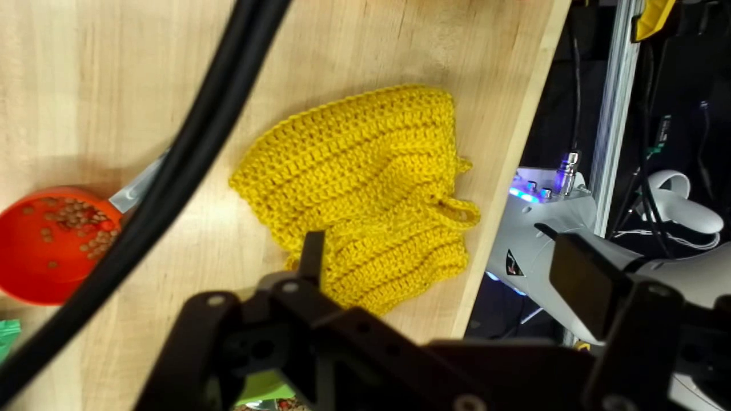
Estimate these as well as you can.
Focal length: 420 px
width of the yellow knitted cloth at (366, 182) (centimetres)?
15.4 centimetres

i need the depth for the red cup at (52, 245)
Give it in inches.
11.4 inches

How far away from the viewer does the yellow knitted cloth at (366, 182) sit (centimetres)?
31.3 centimetres

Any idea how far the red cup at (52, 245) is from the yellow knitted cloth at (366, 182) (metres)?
0.222 metres

